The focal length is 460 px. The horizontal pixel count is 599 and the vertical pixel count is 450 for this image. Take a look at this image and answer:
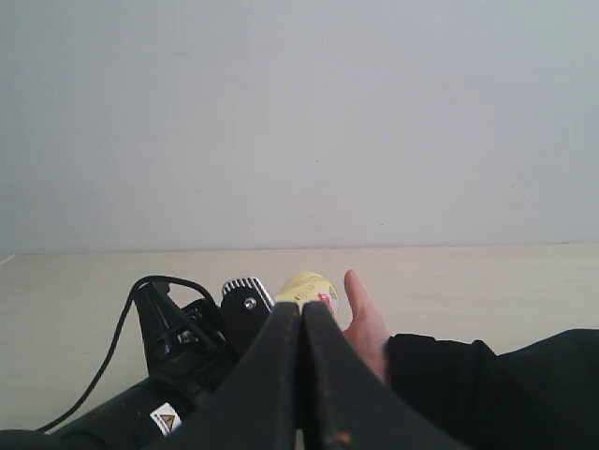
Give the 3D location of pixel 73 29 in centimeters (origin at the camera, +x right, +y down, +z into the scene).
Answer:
(-35.6, -28.1, 73.9)

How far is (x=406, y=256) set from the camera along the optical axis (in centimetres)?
76.4

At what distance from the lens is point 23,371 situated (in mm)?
641

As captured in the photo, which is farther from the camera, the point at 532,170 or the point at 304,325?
the point at 532,170

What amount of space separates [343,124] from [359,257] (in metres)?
0.227

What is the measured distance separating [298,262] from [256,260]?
80 millimetres

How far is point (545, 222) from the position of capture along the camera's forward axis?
0.720 metres

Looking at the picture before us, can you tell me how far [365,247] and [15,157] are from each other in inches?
26.78

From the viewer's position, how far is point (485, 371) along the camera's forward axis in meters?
0.297

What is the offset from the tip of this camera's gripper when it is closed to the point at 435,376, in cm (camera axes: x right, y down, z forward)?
(9.1, 7.9, 18.4)

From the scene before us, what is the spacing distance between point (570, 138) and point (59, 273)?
91.0 cm

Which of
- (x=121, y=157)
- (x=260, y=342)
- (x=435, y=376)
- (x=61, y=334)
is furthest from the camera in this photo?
(x=121, y=157)

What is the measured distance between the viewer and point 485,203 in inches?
28.68

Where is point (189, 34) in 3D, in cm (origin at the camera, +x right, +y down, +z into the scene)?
(-16.4, -26.1, 70.2)

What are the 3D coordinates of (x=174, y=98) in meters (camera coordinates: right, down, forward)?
(-0.202, -0.176, 0.757)

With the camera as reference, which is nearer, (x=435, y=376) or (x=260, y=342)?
(x=260, y=342)

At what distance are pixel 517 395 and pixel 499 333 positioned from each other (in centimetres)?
30.6

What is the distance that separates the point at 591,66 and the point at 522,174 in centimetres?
16.8

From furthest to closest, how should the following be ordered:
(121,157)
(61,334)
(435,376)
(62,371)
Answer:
(121,157), (61,334), (62,371), (435,376)

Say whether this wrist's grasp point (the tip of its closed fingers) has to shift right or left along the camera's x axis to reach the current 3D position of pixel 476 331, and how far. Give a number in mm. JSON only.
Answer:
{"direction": "right", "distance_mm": 221}

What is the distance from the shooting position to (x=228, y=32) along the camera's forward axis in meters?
0.687

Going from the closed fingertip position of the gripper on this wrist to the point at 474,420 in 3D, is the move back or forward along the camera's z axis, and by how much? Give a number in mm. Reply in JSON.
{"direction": "forward", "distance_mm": 164}

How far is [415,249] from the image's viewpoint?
77.8cm

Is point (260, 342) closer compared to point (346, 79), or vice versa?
point (260, 342)

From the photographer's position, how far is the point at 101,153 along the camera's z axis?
84.0 cm

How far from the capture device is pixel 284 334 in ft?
0.317

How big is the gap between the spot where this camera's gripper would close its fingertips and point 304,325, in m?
0.020
